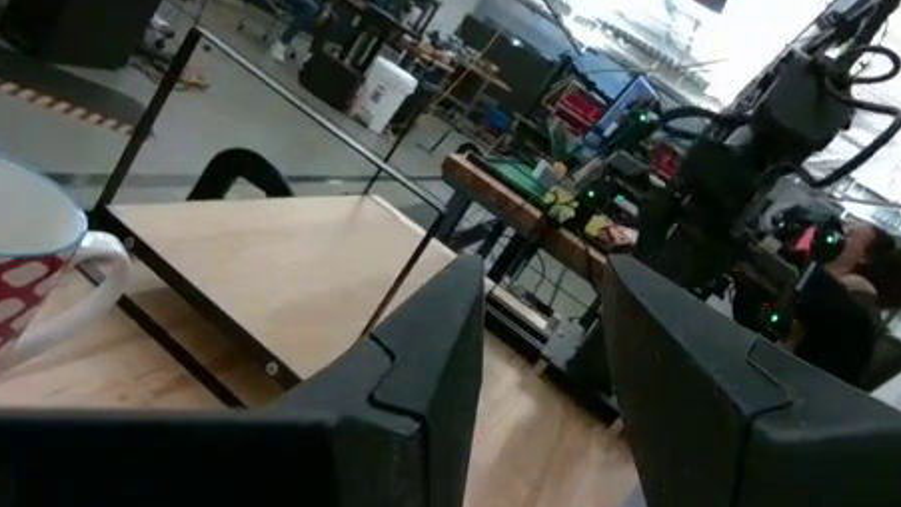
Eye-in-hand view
Relative to the gripper, is the white handle on the left? Write 1 for yes and 0 for no.
1
Project the fingertip-to-white handle vector onto the approach axis: how long is it? Give it in centimetres. Leave out the unit.
16.4
